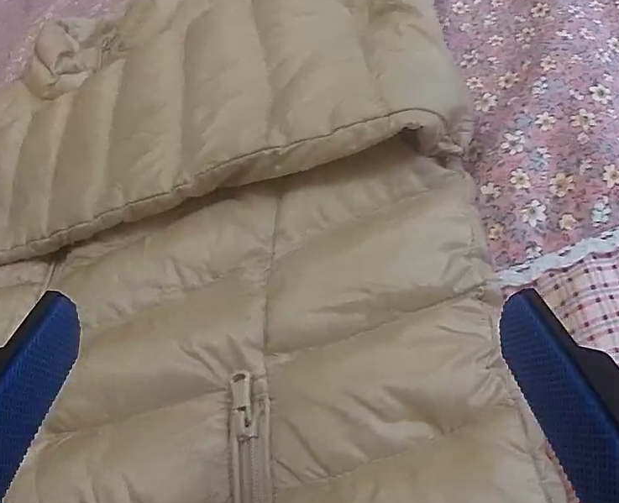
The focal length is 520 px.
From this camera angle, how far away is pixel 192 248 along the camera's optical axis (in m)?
0.215

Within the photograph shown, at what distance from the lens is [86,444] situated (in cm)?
18.2

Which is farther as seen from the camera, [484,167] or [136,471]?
[484,167]

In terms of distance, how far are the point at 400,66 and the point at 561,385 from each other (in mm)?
154

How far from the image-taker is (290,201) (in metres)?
0.207

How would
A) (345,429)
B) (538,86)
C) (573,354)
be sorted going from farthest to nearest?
(538,86), (345,429), (573,354)

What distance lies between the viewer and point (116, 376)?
195mm

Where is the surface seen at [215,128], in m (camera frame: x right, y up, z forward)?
(-0.042, 0.055, 0.225)

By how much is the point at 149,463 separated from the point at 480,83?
0.224 meters

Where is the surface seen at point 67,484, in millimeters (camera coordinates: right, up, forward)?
(-91, -95, 173)

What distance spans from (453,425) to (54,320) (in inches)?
4.33

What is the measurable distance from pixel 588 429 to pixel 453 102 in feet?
0.482

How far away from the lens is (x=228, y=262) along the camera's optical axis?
205mm

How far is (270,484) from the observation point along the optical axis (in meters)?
0.151

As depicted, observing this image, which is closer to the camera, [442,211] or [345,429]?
[345,429]

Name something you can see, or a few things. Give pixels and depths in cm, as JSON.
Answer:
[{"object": "jacket", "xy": [376, 447], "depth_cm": 14.7}, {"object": "folded sleeve", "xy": [275, 60], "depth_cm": 23.7}]

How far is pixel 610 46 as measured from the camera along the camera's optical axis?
0.213m

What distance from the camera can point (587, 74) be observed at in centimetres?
20.9
